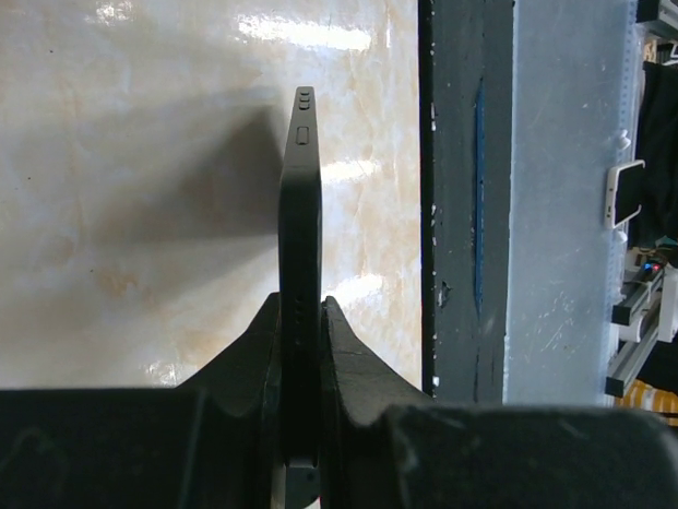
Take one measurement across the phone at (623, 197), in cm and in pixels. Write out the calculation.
Actual size ≈ 8.2 cm
Edges: (621, 224), (626, 163)
Apparent size = sqrt((626 - 621)^2 + (224 - 163)^2) = 61 px
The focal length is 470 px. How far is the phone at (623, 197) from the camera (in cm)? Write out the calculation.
Depth = focal length * actual size / apparent size = 470 * 8.2 / 61 = 63.2 cm
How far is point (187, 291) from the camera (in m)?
0.194
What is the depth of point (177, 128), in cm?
18.3
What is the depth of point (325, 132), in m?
0.243
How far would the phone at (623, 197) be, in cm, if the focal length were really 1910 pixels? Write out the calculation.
Depth = focal length * actual size / apparent size = 1910 * 8.2 / 61 = 256.8 cm
